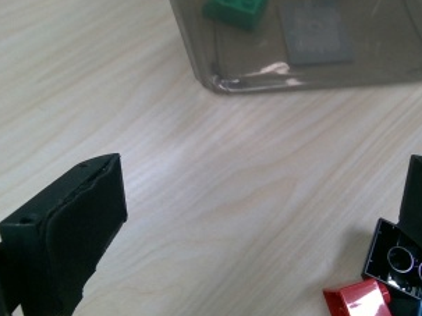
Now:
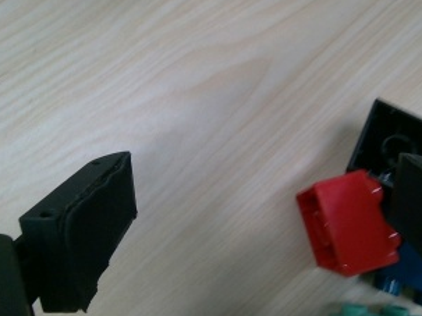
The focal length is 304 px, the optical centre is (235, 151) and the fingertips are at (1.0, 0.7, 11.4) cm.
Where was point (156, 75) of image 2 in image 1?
[210, 191]
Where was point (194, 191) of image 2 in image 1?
[243, 286]
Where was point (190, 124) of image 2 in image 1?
[237, 231]
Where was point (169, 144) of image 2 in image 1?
[222, 247]
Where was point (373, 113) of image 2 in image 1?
[379, 229]
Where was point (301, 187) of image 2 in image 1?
[327, 283]
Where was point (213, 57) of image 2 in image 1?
[253, 176]
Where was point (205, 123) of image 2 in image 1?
[249, 230]
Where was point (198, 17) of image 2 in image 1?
[240, 143]
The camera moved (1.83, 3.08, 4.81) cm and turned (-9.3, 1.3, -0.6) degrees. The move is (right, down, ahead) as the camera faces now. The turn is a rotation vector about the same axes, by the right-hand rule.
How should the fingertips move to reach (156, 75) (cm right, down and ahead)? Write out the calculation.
In image 1: (210, 191)
Lens distortion: small
Corrected for the turn = (210, 191) rotated by (9.3, -1.3, 0.6) degrees = (203, 141)
Parallax in y = 141 − 75 = 66 px
Pixels from centre = 141 − 151 = -10 px
Depth = (focal length × move down − pixels from centre × move ahead) / parallax = (304 × 3.08 − (-10) × 4.81) / 66 = (936.32 − (-48.1)) / 66 = 984.42 / 66 = 14.9 cm
Right of the camera = (x − centre x) × depth / focal length = (156 − 235) × 14.9 / 304 = -3.9 cm
Down from the camera = (y − centre y) × depth / focal length = (75 − 151) × 14.9 / 304 = -3.7 cm
Offset = (right, down, depth) − fingertips = (-3.9, -3.7, 14.9) − (1.0, 0.7, 11.4) = (-4.9, -4.4, 3.5) cm
Between the fingers? no
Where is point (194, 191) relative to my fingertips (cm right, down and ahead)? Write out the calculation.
In image 1: (243, 286)
Lens distortion: small
Corrected for the turn = (243, 286) rotated by (9.3, -1.3, 0.6) degrees = (235, 230)
Parallax in x = 235 − 194 = 41 px
Pixels from centre = 235 − 235 = 0 px
Depth = (focal length × move right − pixels from centre × move ahead) / parallax = (304 × 1.83 − 0 × 4.81) / 41 = (556.32 − 0) / 41 = 556.32 / 41 = 13.6 cm
Right of the camera = (x − centre x) × depth / focal length = (194 − 235) × 13.6 / 304 = -1.8 cm
Down from the camera = (y − centre y) × depth / focal length = (191 − 151) × 13.6 / 304 = 1.8 cm
Offset = (right, down, depth) − fingertips = (-1.8, 1.8, 13.6) − (1.0, 0.7, 11.4) = (-2.8, 1.1, 2.2) cm
Between the fingers? no
